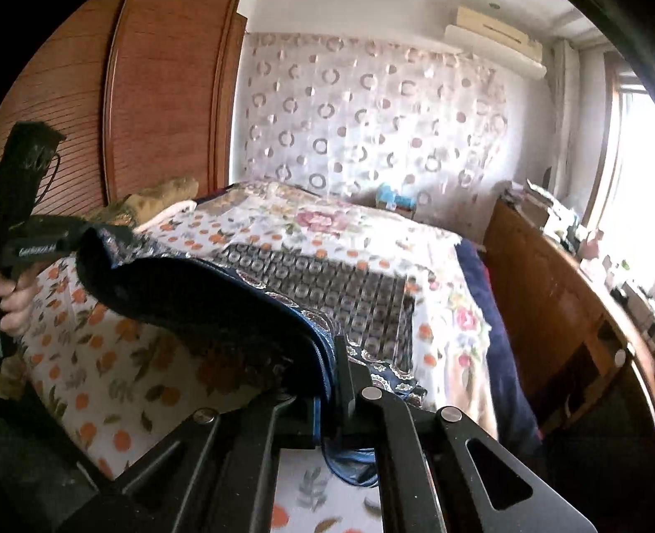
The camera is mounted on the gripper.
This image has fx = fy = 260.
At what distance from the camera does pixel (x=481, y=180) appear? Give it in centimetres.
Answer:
191.8 centimetres or so.
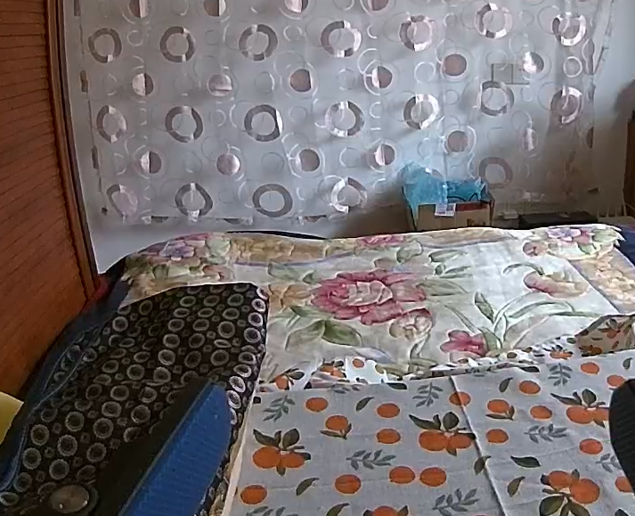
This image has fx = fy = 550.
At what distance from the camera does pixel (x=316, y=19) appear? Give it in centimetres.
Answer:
199.5 centimetres or so.
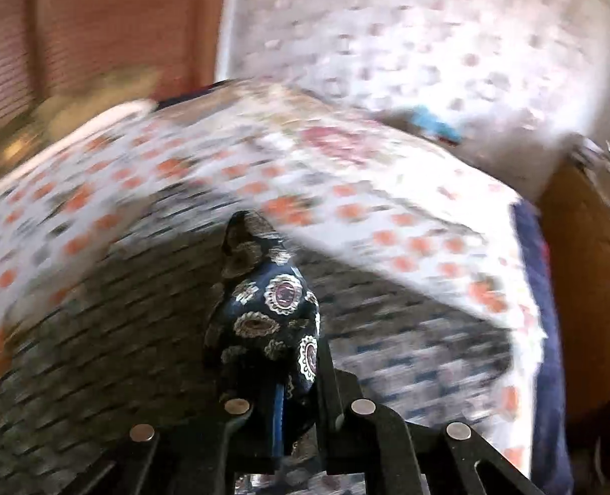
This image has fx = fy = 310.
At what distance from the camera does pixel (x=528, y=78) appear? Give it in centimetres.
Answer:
135.2 centimetres or so.
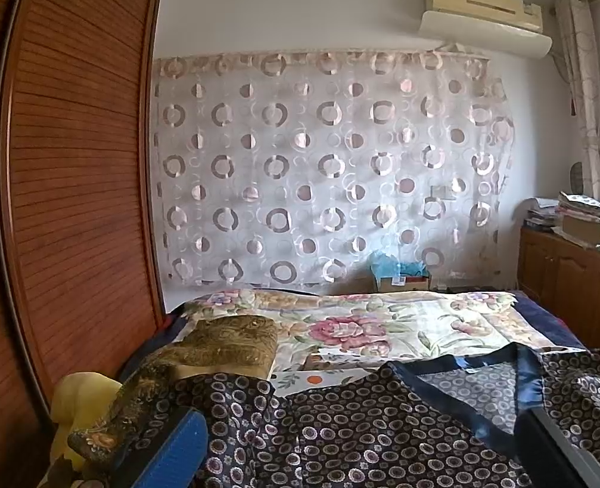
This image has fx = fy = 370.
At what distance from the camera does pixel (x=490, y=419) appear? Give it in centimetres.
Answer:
34.4 centimetres or so.
